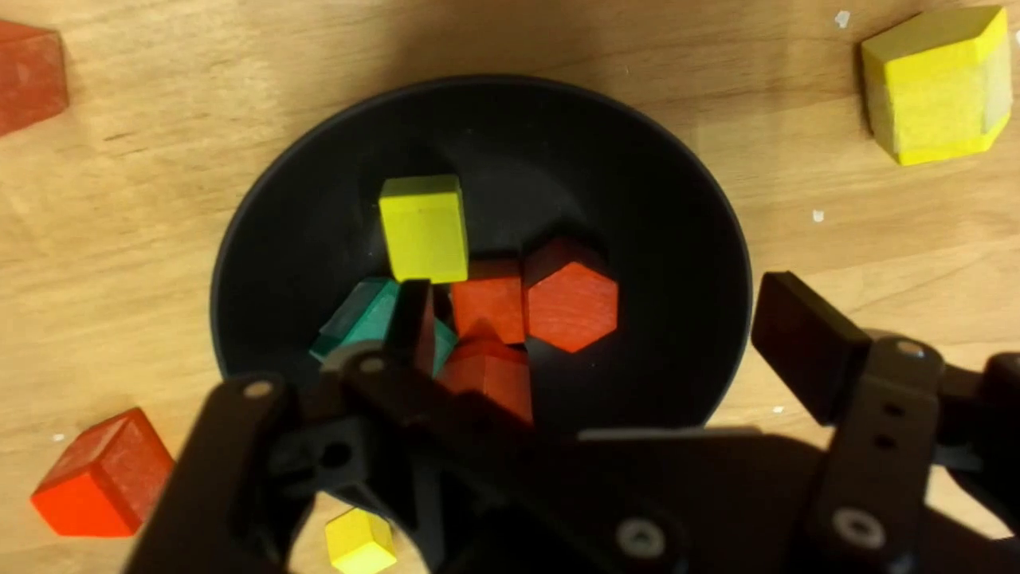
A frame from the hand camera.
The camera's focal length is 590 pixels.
In a horizontally flipped copy of this photo, is the red cube at pixel <97, 493> to the left or right of the red hexagonal block at pixel <571, 292>?
right
If the red cube at pixel <97, 493> and the red hexagonal block at pixel <571, 292> were packed into a tray keeping their left-to-right order from the photo, which end would the red hexagonal block at pixel <571, 292> go in, right or left?
right
Zoomed in at the top of this image and scrolling down, which of the red cube at pixel <97, 493> or the red hexagonal block at pixel <571, 292> comes into view first?
the red hexagonal block
